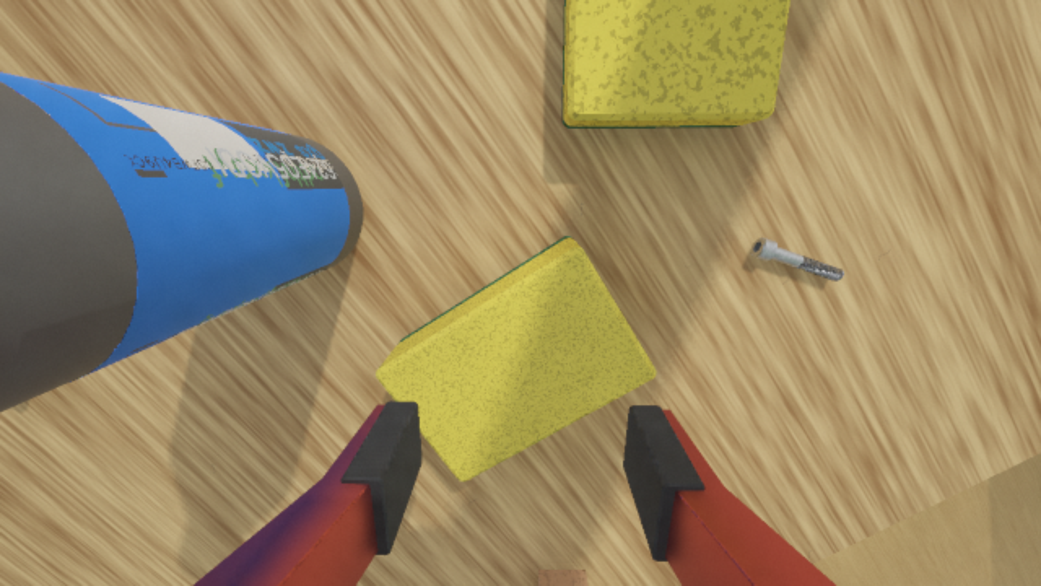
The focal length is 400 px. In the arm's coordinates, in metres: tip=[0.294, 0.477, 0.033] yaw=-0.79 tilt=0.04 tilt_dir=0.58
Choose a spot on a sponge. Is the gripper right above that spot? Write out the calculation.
Sponge: at (518, 360)
Spot straight below the gripper: (522, 370)
Offset right in the image: about -0.001 m
Offset up in the image: about 0.004 m
Image right, in the arm's axes = (cos(yaw), sin(yaw)) = (cos(-0.79), sin(-0.79)) = (0.704, -0.710)
Image up, in the arm's axes = (-sin(yaw), cos(yaw)) = (0.710, 0.704)
Move = offset right * image right + offset up * image up = -0.001 * (0.704, -0.710) + 0.004 * (0.710, 0.704) = (0.002, 0.004) m
Goal = tip + move = (0.294, 0.477) + (0.002, 0.004) = (0.296, 0.481) m
Length of the move = sqrt(0.002^2 + 0.004^2) = 0.004 m
Lined up (within 0.02 m)? 0.004 < 0.02, so yes
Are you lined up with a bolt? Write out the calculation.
Bolt: at (794, 259)
Spot straight below the gripper: (522, 370)
Offset right in the image: about 0.118 m
Offset up in the image: about 0.041 m
Image right, in the arm's axes = (cos(yaw), sin(yaw)) = (cos(-0.79), sin(-0.79)) = (0.704, -0.710)
Image up, in the arm's axes = (-sin(yaw), cos(yaw)) = (0.710, 0.704)
Move = offset right * image right + offset up * image up = 0.118 * (0.704, -0.710) + 0.041 * (0.710, 0.704) = (0.112, -0.055) m
Goal = tip + move = (0.294, 0.477) + (0.112, -0.055) = (0.406, 0.422) m
Length of the move = sqrt(0.112^2 + (-0.055)^2) = 0.125 m
Lined up (within 0.02 m)? 0.125 >= 0.02, so no
